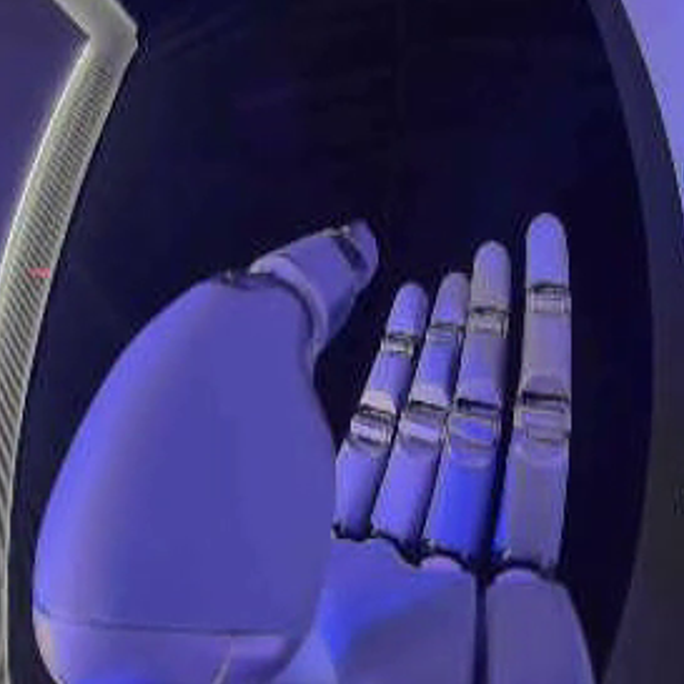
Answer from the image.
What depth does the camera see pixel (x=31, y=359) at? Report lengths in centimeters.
83.3 cm.
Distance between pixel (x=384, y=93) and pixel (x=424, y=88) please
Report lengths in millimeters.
89 mm.
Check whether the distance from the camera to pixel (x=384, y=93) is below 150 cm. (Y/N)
Y.
